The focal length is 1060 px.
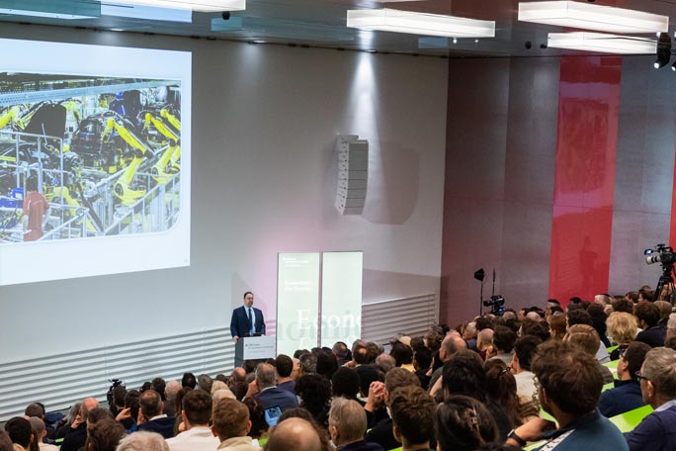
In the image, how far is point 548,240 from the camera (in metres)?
15.8

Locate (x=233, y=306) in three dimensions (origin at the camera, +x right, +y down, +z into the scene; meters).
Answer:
(-1.34, 1.04, 13.58)

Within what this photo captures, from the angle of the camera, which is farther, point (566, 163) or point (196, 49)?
point (566, 163)

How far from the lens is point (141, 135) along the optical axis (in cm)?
1226

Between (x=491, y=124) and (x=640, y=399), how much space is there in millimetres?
10809

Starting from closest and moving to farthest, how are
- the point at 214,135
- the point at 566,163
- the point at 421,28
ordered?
the point at 421,28 < the point at 214,135 < the point at 566,163

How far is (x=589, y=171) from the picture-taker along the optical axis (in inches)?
614

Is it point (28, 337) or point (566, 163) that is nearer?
point (28, 337)

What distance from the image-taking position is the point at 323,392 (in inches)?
251

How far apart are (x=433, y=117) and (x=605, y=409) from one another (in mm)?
11011

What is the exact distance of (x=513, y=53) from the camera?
15.3m

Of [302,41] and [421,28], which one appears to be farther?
[302,41]

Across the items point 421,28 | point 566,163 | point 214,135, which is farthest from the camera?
point 566,163

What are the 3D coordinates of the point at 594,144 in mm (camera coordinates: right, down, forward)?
(3693, -1149, 15523)

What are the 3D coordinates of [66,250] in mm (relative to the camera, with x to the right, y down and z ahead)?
(-2998, 282, 11722)

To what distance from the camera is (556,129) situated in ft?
51.3

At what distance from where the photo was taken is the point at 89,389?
1202 centimetres

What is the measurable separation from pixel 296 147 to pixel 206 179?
1593mm

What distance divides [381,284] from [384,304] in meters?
0.29

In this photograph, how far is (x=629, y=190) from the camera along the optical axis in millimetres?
15360

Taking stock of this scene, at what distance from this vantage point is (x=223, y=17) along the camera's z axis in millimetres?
10711

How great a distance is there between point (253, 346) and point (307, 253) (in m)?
1.51

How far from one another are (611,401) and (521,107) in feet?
35.0
